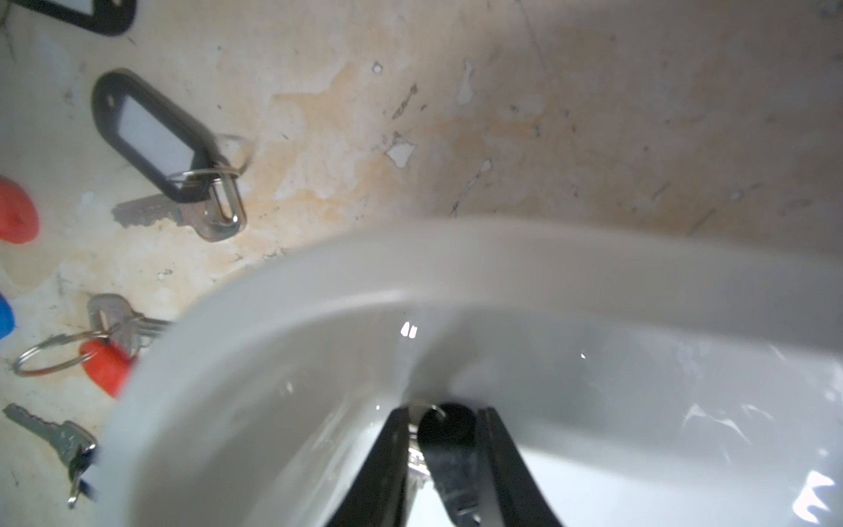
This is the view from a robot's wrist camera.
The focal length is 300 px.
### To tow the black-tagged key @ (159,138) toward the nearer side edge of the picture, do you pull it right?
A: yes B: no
B

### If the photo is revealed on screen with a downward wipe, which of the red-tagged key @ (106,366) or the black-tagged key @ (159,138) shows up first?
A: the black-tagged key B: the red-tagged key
A

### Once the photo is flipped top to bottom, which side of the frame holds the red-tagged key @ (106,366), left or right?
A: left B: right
A

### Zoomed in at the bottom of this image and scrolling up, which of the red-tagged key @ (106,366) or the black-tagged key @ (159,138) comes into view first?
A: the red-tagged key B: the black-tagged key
A

